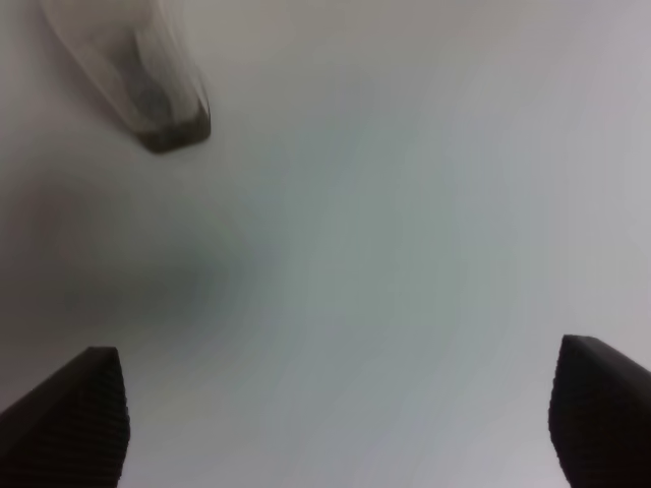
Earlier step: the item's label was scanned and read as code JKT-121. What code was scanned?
The scanned code was JKT-121.
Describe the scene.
A blurry view shows a mostly bare, pale surface with soft shadows on the left. A whitish-grey object with a darker end juts in from the top left. Two dark gripper fingers show at the bottom corners.
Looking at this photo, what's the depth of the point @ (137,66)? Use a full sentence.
The distance between the lens and the point @ (137,66) is 0.268 metres.
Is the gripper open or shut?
The gripper is open, with its two dark fingers wide apart.
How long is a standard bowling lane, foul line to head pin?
60 feet (about 18.3 m)
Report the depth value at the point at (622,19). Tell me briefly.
The point at (622,19) is at a depth of 0.352 metres.
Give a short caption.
Blurry pale object on a light surface
